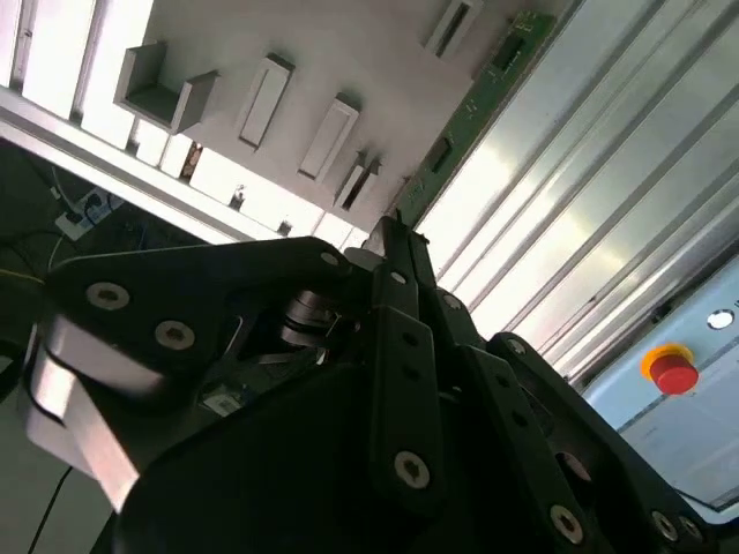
depth reading for the spot at <373, 485> ... 6.0 centimetres
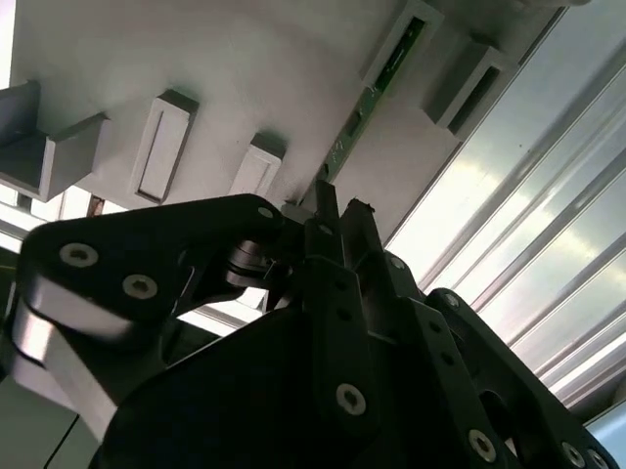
depth reading for the spot at <613, 176> ... 20.0 centimetres
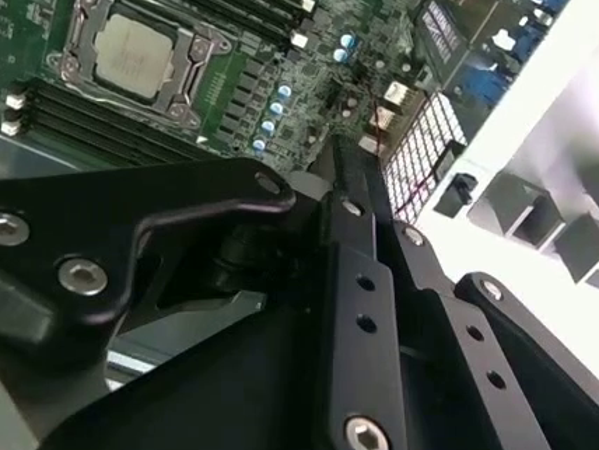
depth reading for the spot at <434, 23> ... 27.8 centimetres
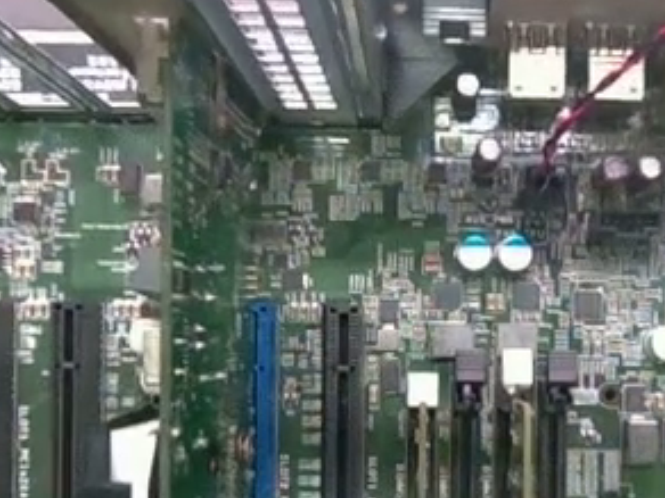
depth reading for the spot at <575, 278> ... 21.0 centimetres
